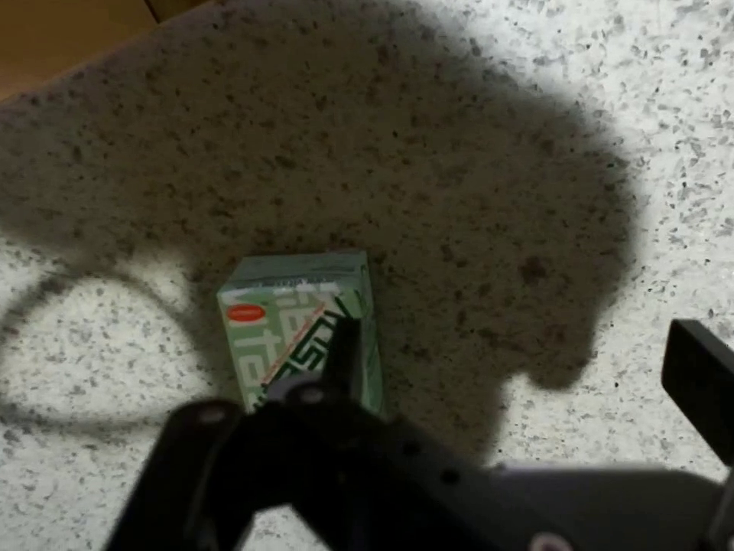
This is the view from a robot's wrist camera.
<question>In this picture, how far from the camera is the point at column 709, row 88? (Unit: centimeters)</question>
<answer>About 22.9 cm.</answer>
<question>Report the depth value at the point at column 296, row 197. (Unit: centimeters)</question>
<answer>Estimated at 27.5 cm.</answer>
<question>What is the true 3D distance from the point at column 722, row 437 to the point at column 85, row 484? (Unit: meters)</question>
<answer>About 0.376 m apart.</answer>
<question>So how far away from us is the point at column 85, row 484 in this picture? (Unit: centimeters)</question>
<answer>I'd estimate 37.6 cm.</answer>
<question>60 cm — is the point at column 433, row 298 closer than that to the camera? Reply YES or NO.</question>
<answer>YES</answer>
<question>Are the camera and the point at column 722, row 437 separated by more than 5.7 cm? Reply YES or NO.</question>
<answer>YES</answer>
